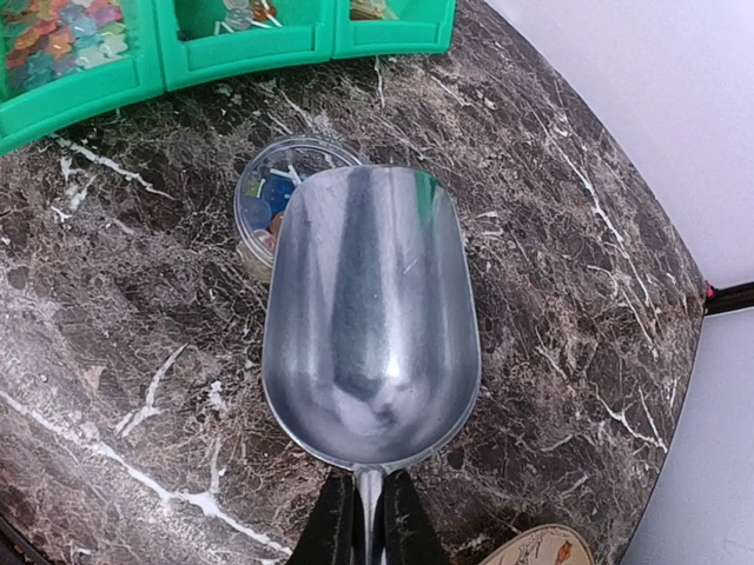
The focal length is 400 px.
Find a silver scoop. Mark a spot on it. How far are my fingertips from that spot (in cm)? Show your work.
Where the fingertips would meet: pixel (367, 487), depth ≈ 9.4 cm
Silver scoop: pixel (372, 364), depth ≈ 11.4 cm
Forward = object depth - fingertip depth = 11.4 - 9.4 = 2.0 cm
Right of the fingertips ≈ 0.2 cm
Down from the fingertips ≈ -2.9 cm
Straight-line distance = √(forward² + right² + down²) = √(2.0² + 0.2² + (-2.9)²) = 3.5 cm
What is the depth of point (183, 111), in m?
0.26
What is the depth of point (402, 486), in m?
0.08
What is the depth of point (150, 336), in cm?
22.2
